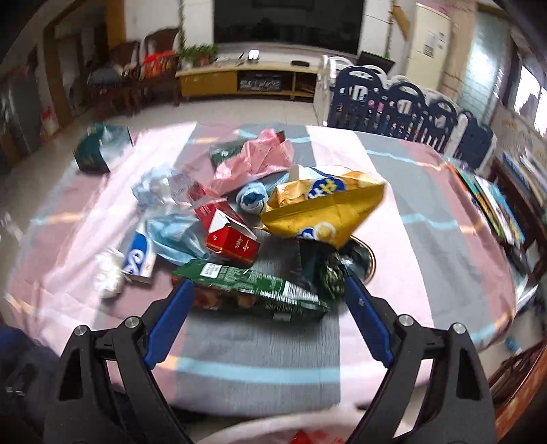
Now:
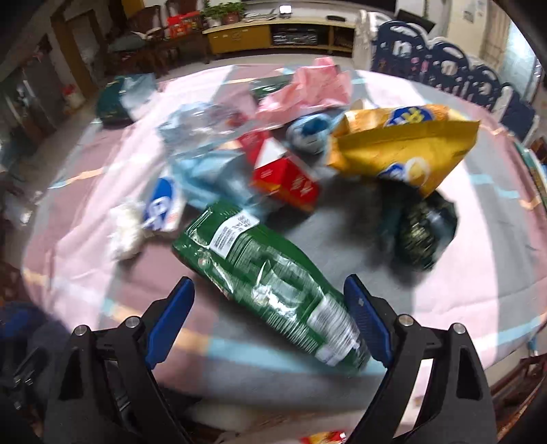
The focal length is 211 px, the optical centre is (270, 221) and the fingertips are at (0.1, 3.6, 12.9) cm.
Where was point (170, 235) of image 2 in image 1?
[145, 280]
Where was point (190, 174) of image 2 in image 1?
[160, 234]
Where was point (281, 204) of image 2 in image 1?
[227, 259]
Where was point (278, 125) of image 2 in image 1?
[230, 190]
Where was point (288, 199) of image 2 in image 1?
[232, 256]
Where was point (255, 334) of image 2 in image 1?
[215, 354]
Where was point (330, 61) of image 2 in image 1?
[273, 133]
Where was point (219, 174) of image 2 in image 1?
[182, 235]
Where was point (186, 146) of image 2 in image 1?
[156, 209]
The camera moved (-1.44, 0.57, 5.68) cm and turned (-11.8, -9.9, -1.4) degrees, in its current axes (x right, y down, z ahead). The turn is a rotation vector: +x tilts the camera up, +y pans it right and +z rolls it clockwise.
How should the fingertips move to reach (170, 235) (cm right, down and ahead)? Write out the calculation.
In image 1: (145, 280)
Lens distortion: too large to triangulate
Estimated depth ≈ 16.8 cm
Right of the camera ≈ -8.7 cm
Down from the camera ≈ 1.2 cm
Offset = (right, down, depth) - fingertips = (-8.7, 1.2, 16.8) - (0.1, 3.6, 12.9) = (-8.8, -2.4, 3.9) cm
Between the fingers? no
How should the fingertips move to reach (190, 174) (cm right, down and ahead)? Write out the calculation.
In image 1: (160, 234)
Lens distortion: too large to triangulate
Estimated depth ≈ 15.6 cm
Right of the camera ≈ -6.4 cm
Down from the camera ≈ -3.7 cm
Offset = (right, down, depth) - fingertips = (-6.4, -3.7, 15.6) - (0.1, 3.6, 12.9) = (-6.5, -7.3, 2.7) cm
Between the fingers? no
